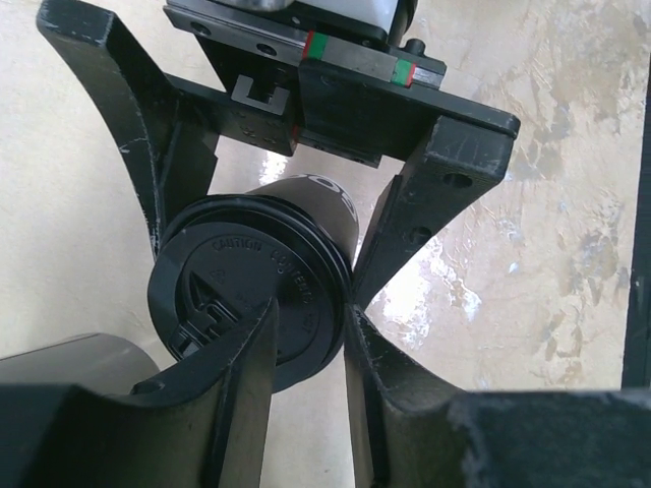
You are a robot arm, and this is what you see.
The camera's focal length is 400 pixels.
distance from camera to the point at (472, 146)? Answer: Approx. 10.3 cm
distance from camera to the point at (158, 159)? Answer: Approx. 14.7 cm
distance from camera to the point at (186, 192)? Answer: Approx. 17.4 cm
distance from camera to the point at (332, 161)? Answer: Approx. 31.5 cm
